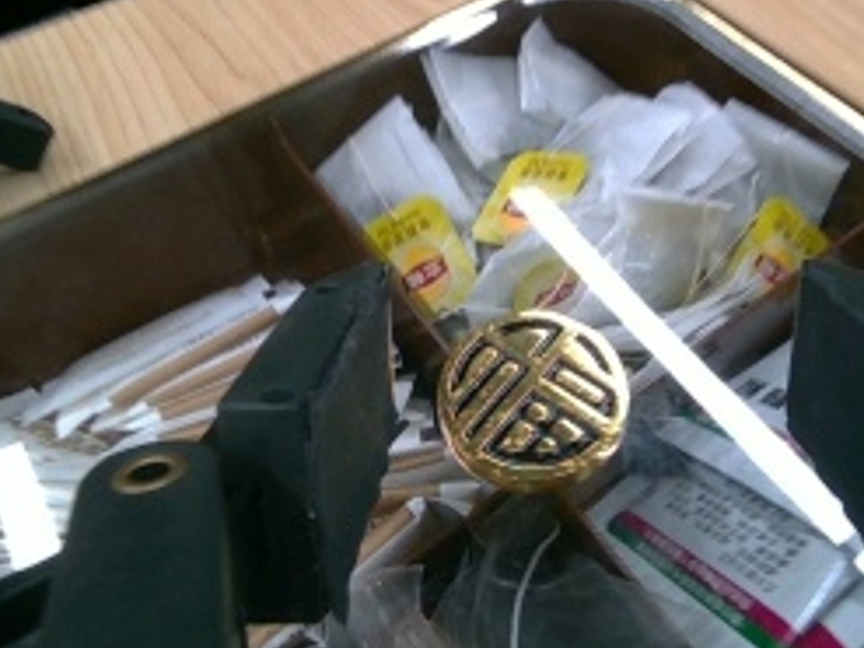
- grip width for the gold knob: 3 cm
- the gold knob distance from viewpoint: 13 cm
